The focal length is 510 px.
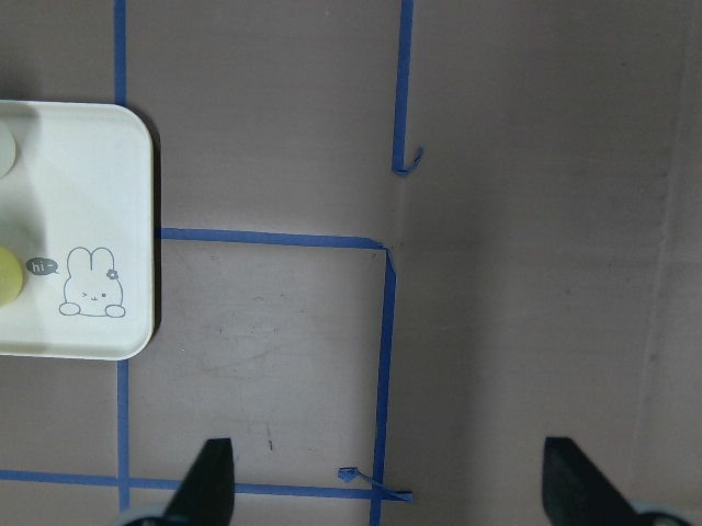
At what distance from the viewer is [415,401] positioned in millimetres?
471

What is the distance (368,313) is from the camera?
0.46m

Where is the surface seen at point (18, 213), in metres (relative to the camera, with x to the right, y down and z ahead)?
(-0.295, -0.046, 0.445)

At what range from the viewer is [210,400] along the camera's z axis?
18.55 inches

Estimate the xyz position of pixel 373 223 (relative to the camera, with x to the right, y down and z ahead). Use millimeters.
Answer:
(17, -37, 449)

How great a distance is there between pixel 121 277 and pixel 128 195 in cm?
7.3

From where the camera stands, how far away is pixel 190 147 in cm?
44.0

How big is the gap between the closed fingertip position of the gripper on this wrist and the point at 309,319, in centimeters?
30.5

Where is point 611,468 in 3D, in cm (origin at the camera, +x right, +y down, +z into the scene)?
(24.4, 19.3, 48.1)

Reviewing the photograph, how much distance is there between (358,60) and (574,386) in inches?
13.79

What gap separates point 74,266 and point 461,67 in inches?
14.97

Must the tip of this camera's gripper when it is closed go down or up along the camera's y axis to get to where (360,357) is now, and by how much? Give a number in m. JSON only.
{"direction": "down", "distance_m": 0.027}

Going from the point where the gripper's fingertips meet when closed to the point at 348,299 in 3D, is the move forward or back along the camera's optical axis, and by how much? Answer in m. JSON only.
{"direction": "forward", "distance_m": 0.298}

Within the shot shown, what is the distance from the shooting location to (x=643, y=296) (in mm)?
458

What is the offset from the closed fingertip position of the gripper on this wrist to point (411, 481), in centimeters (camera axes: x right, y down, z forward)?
(4.3, 14.8, 32.2)

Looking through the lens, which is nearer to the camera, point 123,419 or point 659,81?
point 659,81

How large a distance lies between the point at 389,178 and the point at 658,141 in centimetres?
23.5

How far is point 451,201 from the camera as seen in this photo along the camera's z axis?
446 millimetres

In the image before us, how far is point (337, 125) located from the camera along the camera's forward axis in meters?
0.44

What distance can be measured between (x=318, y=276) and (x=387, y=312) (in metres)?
0.07

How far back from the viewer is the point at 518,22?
426 millimetres

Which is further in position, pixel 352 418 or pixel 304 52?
pixel 352 418

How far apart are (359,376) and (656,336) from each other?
0.898 feet

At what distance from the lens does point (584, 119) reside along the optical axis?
1.434 ft

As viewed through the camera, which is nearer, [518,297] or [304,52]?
[304,52]
